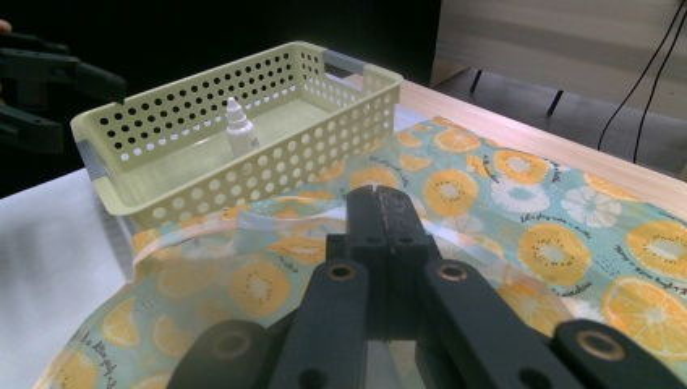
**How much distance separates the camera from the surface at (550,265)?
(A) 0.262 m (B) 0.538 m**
A

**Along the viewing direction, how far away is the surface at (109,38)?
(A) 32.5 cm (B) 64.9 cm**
B

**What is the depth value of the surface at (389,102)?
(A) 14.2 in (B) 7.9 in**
A

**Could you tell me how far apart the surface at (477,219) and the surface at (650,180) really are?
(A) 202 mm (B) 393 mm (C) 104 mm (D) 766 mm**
A

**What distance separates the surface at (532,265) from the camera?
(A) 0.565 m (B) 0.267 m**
B

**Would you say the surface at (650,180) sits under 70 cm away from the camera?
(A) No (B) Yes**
B

